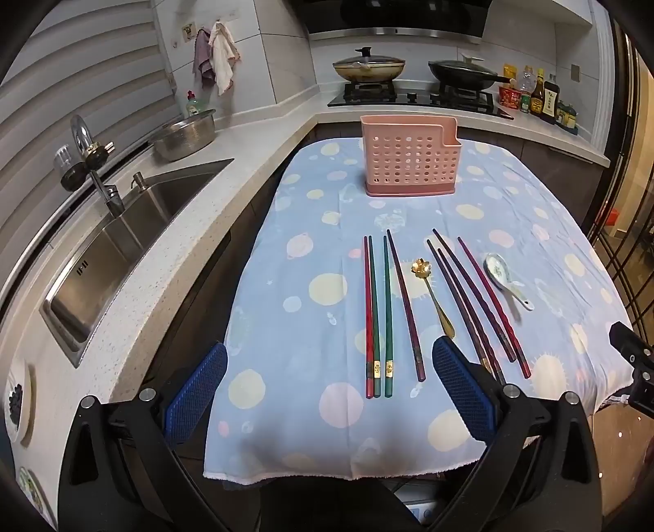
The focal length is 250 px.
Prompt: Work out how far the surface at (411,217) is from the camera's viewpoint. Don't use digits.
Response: Four hundred ten millimetres

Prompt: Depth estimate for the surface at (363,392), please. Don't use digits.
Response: Two hundred thirty-five millimetres

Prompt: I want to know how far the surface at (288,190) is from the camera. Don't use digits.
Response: Five hundred sixteen millimetres

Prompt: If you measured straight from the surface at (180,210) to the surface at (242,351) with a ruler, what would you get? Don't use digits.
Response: Three hundred sixteen millimetres

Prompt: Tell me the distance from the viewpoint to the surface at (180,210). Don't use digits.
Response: Four hundred twenty-seven millimetres

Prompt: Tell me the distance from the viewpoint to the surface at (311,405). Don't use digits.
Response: Two hundred thirty-two millimetres

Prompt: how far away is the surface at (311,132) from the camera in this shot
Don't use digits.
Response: Seven hundred ninety-one millimetres

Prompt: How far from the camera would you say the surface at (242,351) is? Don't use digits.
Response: Two hundred eighty-four millimetres

